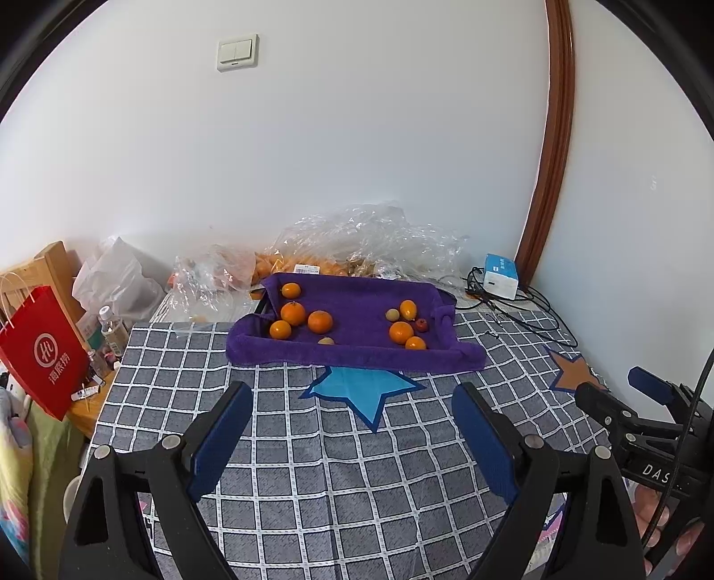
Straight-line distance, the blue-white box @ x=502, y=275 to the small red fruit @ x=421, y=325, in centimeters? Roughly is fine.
29 centimeters

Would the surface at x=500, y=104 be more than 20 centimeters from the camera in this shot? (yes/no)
Yes

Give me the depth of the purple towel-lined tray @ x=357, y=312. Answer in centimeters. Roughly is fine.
51 centimeters

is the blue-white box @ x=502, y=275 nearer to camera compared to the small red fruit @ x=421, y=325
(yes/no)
No

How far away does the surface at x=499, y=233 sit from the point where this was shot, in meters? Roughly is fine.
0.69 meters

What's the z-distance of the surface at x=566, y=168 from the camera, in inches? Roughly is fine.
20 inches

